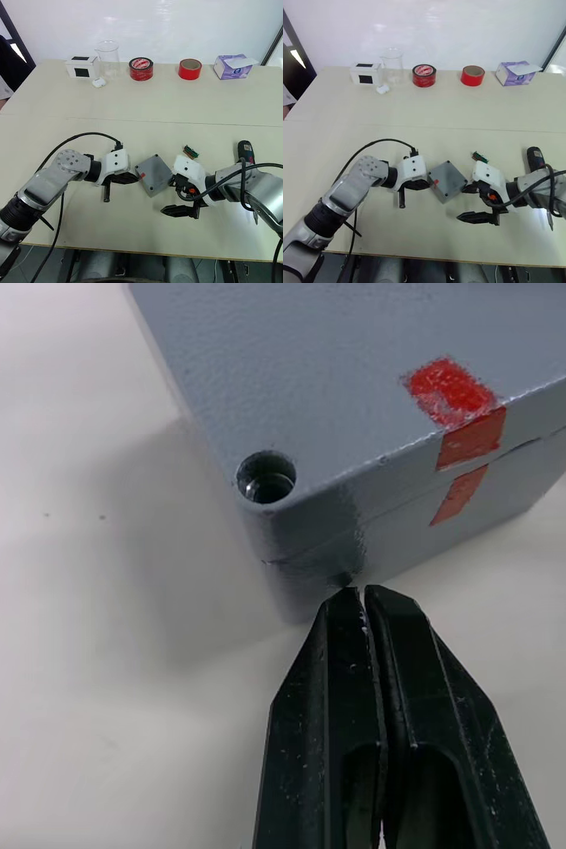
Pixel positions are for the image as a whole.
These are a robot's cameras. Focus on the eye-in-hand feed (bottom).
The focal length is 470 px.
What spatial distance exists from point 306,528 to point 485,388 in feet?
0.105

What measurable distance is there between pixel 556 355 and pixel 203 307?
5.4cm

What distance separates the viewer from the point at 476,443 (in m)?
0.069

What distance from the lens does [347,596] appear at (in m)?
0.088

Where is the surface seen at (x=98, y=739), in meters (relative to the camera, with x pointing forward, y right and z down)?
(0.107, -0.041, 0.039)

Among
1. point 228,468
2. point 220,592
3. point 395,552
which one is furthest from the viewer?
point 220,592

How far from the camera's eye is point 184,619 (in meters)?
0.115

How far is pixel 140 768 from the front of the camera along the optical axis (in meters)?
0.103

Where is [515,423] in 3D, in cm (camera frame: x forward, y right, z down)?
(6.8, 3.5, -2.2)

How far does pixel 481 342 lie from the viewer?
0.217 feet

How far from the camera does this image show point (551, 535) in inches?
4.43

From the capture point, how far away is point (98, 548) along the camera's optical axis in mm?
125

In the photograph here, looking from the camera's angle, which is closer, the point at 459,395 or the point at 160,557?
the point at 459,395

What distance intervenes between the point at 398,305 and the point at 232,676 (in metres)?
0.082

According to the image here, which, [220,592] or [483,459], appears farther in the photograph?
[220,592]

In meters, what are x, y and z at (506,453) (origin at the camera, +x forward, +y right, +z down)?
(0.076, 0.038, -0.019)

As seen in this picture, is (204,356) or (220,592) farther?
(220,592)

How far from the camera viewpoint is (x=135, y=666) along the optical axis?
0.112 m

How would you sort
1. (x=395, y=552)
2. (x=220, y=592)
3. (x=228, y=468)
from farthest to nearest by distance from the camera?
1. (x=220, y=592)
2. (x=395, y=552)
3. (x=228, y=468)

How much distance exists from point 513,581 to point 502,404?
0.059m

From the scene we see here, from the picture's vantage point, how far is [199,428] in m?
0.065

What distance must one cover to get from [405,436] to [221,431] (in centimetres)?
2.5
